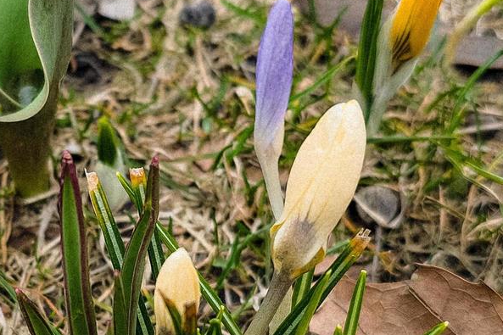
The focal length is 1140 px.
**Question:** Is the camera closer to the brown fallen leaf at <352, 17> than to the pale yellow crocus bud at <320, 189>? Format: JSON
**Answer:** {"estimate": false}

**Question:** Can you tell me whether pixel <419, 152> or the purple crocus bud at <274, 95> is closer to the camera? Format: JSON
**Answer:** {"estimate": "purple crocus bud at <274, 95>"}

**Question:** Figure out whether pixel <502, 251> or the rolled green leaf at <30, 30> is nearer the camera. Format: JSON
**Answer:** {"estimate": "rolled green leaf at <30, 30>"}

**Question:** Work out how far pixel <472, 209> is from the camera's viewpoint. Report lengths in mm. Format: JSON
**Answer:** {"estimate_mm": 376}

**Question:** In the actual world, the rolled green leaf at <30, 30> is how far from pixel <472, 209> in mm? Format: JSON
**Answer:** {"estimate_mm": 154}

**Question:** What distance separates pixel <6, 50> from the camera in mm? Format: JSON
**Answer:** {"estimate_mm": 330}

